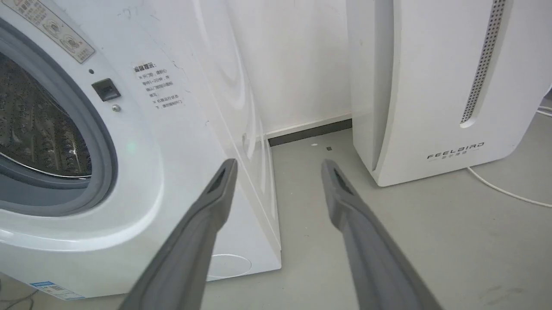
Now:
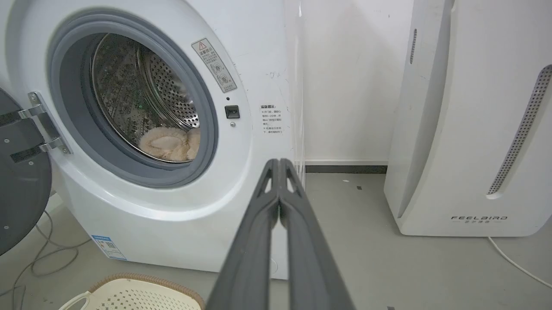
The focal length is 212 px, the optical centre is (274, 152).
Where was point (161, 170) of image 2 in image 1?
[72, 190]
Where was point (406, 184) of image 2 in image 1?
[373, 133]
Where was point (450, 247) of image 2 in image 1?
[431, 188]
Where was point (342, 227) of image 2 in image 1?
[318, 195]
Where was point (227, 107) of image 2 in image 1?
[96, 85]
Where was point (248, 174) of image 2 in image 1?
[165, 171]
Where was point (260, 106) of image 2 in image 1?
[134, 70]
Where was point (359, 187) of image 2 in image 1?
[328, 148]
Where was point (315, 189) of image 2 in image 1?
[284, 162]
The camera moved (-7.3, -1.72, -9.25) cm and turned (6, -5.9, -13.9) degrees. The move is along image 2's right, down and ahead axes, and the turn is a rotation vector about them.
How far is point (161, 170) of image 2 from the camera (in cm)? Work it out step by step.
In image 1: (72, 190)
Lens distortion: too large to triangulate
Estimated depth ≈ 50.6 cm
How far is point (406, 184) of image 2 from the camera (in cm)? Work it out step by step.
In image 1: (373, 133)
Lens distortion: small
Corrected for the turn = (373, 133) rotated by (-6, 5.9, 13.9) degrees = (400, 183)
Parallax in x = 400 − 406 = -6 px, too small to triangulate
Estimated depth ≈ 58.3 cm
